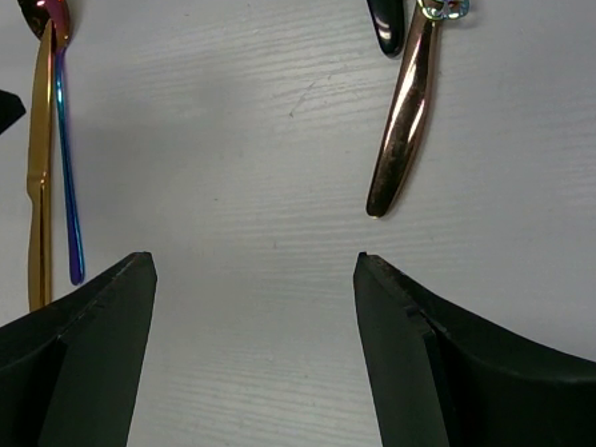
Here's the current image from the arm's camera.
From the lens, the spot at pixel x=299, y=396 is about 27.4cm away.
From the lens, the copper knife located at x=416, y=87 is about 24.0cm away.
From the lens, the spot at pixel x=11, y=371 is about 6.5cm away.
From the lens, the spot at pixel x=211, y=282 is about 29.2cm away.
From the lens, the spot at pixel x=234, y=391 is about 28.9cm away.
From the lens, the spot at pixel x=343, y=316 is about 26.3cm away.
